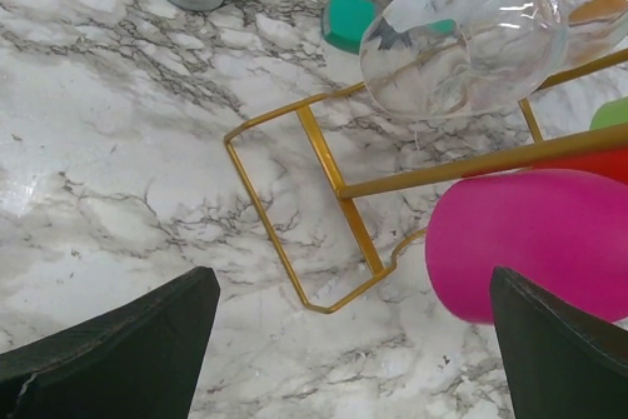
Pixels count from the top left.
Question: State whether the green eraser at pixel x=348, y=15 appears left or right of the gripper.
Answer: left

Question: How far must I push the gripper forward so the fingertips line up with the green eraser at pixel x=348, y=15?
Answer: about 12.9 in

